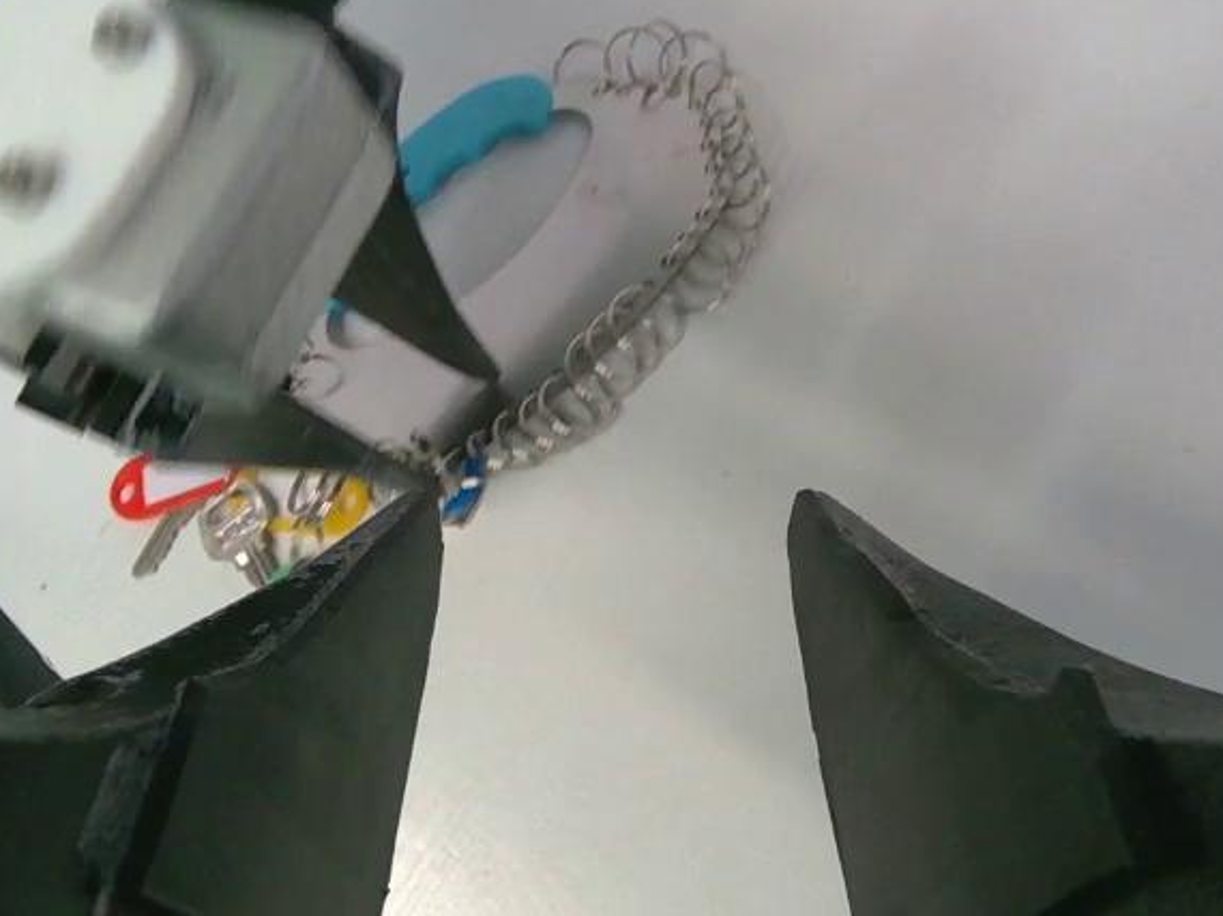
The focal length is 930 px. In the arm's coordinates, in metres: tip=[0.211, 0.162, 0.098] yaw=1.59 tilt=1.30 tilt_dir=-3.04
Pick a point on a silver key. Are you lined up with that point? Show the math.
Silver key: at (177, 520)
Where the gripper would land if lowered vertically: (730, 612)
Gap right in the image ≈ -0.179 m
Gap up in the image ≈ 0.038 m
Image right, in the arm's axes = (cos(yaw), sin(yaw)) = (cos(1.59), sin(1.59)) = (-0.019, 1.000)
Image up, in the arm's axes = (-sin(yaw), cos(yaw)) = (-1.000, -0.019)
Move = gap right · image right + gap up · image up = -0.179 · (-0.019, 1.000) + 0.038 · (-1.000, -0.019) = (-0.035, -0.180) m
Target = tip + move = (0.211, 0.162) + (-0.035, -0.180) = (0.176, -0.018) m
Distance to move = √((-0.035)² + (-0.180)²) = 0.183 m
Lined up (within 0.02 m)? 0.183 ≥ 0.02, so no
